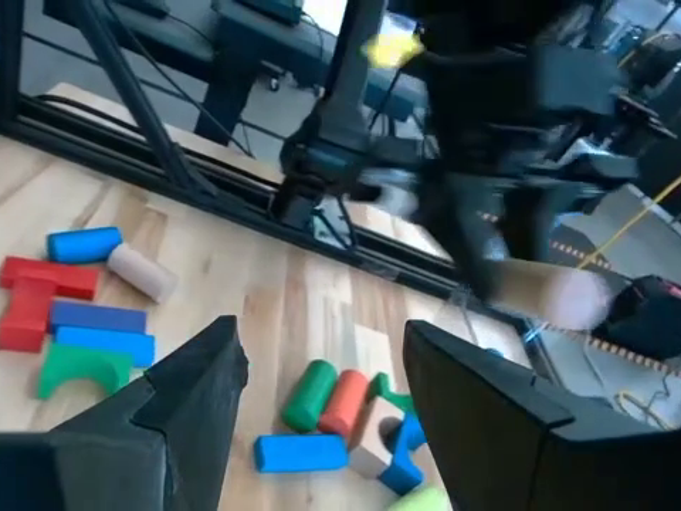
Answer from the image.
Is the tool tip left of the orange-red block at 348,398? Yep.
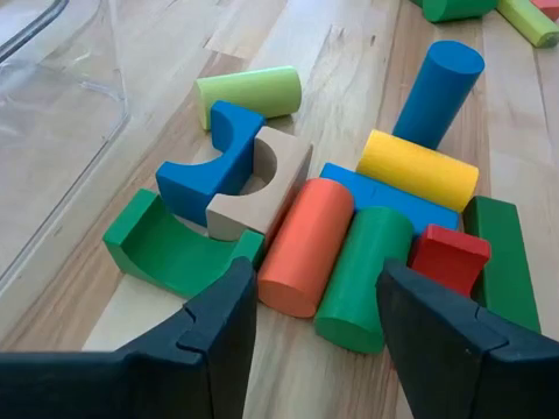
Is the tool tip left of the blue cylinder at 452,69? Yep.
